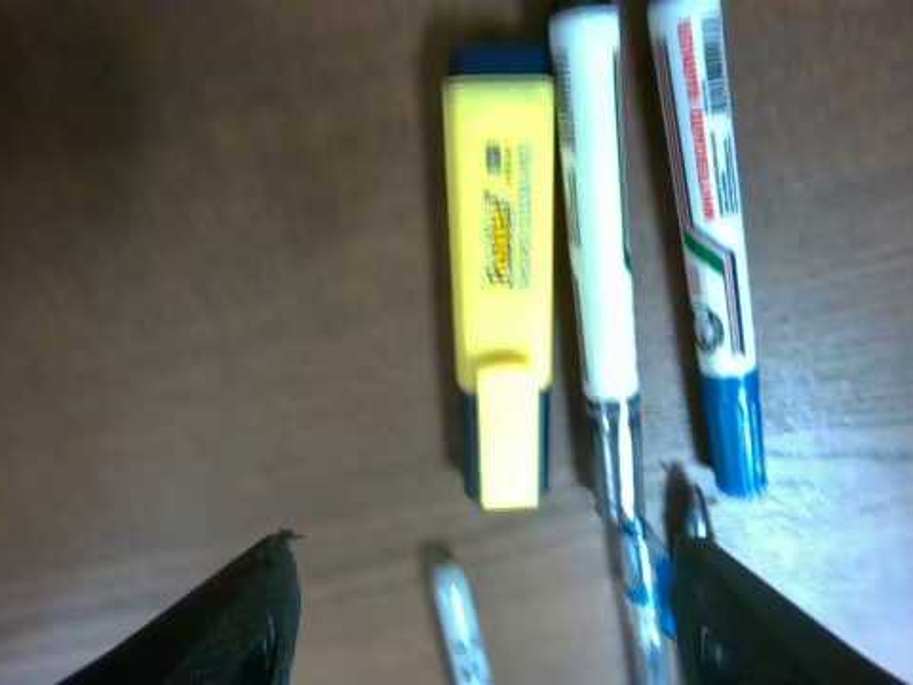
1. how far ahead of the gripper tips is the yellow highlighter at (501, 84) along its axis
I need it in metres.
About 0.078 m.
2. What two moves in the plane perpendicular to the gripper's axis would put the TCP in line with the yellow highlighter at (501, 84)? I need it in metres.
0.002 m right / 0.066 m up.
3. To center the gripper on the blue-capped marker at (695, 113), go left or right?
Right.
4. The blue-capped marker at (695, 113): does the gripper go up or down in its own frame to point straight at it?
Up.
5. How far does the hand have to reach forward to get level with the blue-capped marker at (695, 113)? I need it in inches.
About 3.2 in.
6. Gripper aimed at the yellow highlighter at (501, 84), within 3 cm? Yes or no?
No.
